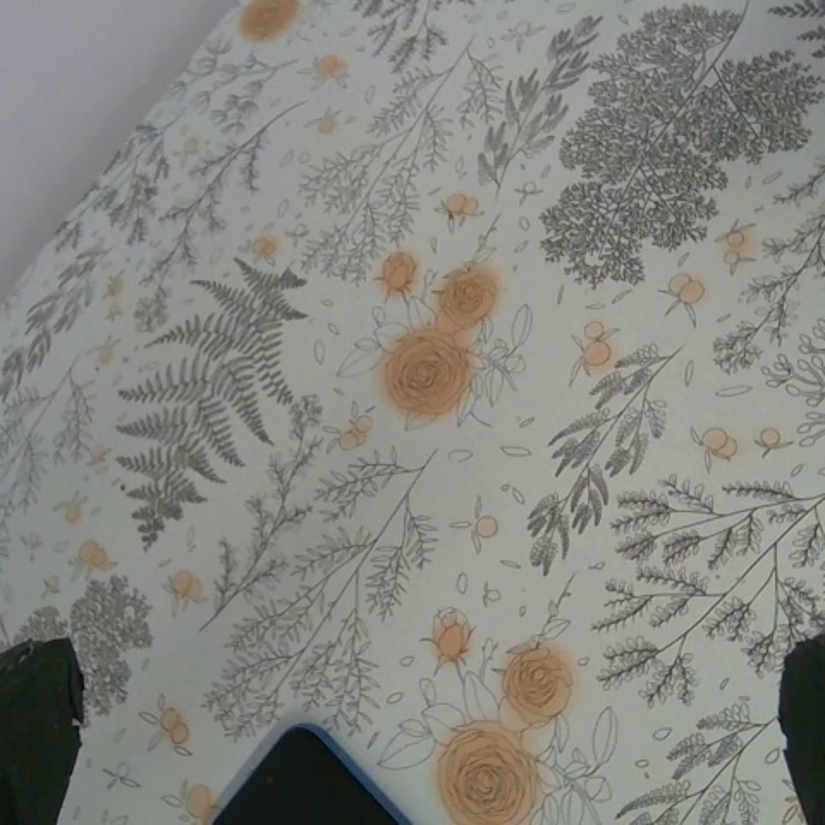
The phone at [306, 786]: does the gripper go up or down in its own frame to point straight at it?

Down

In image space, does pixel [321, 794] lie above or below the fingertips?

Below

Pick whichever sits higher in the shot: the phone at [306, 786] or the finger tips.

The finger tips

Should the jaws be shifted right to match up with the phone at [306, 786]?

No

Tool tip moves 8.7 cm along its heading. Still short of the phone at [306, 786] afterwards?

Yes

